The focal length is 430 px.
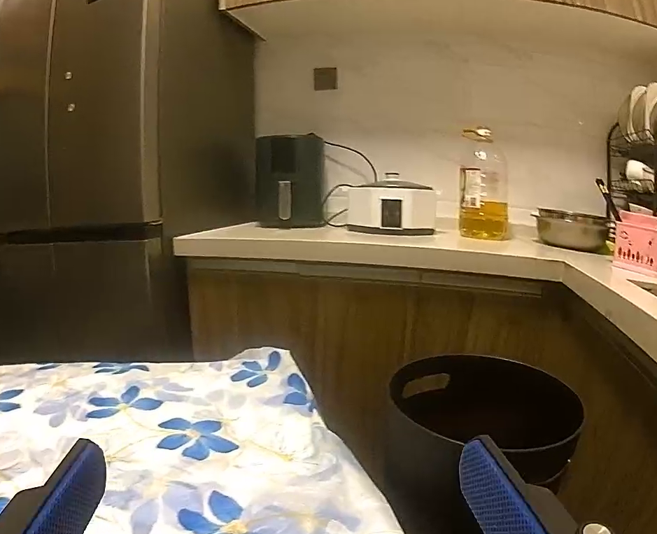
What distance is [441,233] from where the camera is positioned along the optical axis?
4.221 feet

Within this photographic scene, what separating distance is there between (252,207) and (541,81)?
1168mm

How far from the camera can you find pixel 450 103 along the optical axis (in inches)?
55.65

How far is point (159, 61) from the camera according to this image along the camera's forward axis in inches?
37.86

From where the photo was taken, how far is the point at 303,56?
1.504 meters

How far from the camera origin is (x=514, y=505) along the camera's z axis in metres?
0.083

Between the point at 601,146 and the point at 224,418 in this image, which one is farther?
the point at 601,146

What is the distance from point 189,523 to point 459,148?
1.413 m

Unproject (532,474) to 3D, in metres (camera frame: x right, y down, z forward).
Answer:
(0.187, 0.174, 0.321)

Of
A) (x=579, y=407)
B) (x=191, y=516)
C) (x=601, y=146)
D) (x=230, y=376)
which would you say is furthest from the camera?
(x=601, y=146)

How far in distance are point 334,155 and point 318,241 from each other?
2.006ft

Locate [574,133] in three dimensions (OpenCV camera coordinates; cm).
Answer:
(88.2, -49.9, 131.6)

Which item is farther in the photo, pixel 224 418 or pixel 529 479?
pixel 224 418

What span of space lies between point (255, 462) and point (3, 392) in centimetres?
41.2

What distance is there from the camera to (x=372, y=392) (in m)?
1.056

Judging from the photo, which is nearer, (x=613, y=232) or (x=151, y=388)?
(x=151, y=388)

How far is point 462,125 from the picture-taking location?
141.6 centimetres

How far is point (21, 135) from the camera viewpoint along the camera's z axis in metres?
1.046

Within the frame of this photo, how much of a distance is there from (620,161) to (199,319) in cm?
150.7

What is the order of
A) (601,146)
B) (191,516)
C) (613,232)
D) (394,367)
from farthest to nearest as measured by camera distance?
(601,146) → (613,232) → (394,367) → (191,516)

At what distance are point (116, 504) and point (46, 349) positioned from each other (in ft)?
3.624

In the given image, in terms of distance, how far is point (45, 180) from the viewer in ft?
3.417

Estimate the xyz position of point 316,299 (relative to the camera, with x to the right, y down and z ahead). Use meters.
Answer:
(-0.029, 0.080, 1.054)
